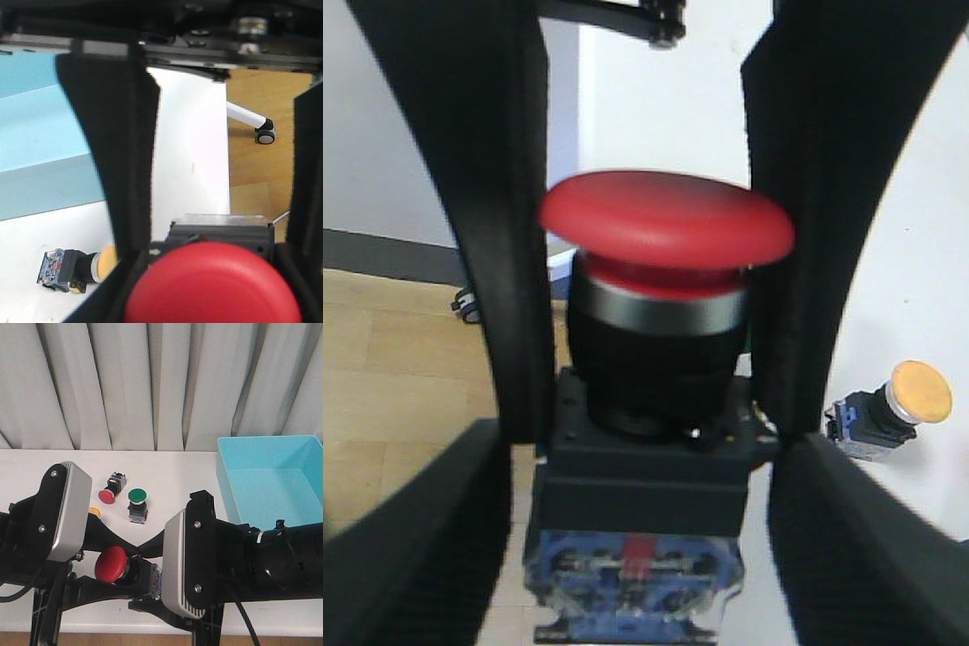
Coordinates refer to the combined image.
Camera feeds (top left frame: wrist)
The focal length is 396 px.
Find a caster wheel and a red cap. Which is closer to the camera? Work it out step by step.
Caster wheel: at (265, 136), depth ≈ 143.8 cm
Red cap: at (213, 309), depth ≈ 7.8 cm
Compare the depths: 7.8 < 143.8
Answer: red cap
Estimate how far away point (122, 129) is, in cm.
11.4
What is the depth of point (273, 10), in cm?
9.8
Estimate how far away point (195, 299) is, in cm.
7.8
